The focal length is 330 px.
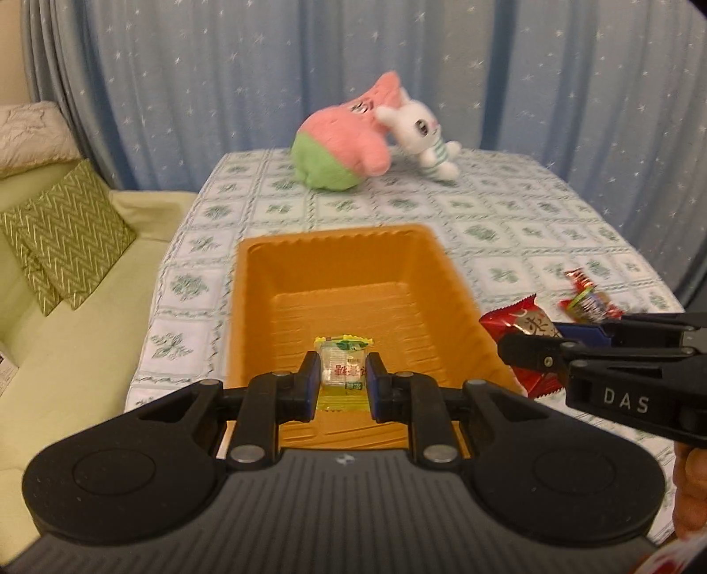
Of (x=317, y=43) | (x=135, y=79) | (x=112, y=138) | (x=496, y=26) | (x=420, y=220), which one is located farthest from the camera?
(x=112, y=138)

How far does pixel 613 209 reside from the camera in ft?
2.568

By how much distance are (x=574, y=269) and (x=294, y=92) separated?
0.800 meters

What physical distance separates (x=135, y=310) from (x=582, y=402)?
96.2 cm

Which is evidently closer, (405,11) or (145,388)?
(145,388)

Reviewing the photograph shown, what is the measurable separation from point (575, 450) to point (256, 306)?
0.965 feet

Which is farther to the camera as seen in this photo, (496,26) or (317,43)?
(317,43)

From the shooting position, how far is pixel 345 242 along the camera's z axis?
0.357 metres

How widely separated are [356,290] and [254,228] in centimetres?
19.0

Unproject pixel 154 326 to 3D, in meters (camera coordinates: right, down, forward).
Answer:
(-0.214, 0.053, 0.327)

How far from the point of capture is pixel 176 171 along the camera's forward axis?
3.408 ft

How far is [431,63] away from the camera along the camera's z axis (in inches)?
26.62

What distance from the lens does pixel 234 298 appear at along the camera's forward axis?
28.2cm

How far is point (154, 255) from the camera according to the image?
0.954m

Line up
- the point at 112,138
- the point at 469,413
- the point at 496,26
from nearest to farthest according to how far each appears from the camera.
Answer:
the point at 469,413 → the point at 496,26 → the point at 112,138

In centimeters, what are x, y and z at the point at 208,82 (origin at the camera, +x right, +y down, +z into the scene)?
(-39.5, -57.2, 77.6)

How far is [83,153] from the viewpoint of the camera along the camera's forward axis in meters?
0.880

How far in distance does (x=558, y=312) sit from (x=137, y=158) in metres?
1.327

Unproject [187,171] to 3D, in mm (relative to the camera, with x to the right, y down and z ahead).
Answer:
(-553, -379, 1029)

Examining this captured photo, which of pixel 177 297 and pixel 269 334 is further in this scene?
pixel 177 297

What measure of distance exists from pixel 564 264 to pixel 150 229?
1170 mm

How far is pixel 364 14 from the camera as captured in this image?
611 mm

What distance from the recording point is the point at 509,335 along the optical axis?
6.63 inches
